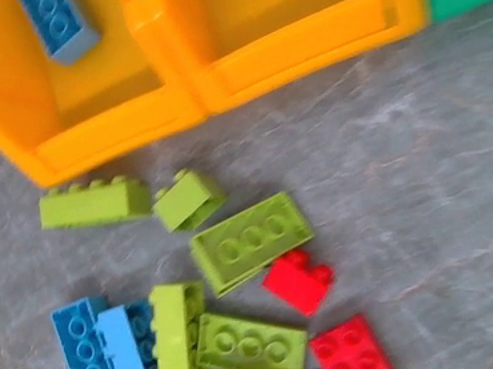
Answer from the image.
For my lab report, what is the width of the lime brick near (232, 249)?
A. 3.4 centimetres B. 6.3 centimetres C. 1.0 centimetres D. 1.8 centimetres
A
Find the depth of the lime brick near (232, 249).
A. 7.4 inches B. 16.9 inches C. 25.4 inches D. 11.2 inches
D
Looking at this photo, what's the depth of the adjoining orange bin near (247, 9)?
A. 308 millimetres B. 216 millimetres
A
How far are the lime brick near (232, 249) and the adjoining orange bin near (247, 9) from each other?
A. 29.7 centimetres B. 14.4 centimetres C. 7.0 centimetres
B
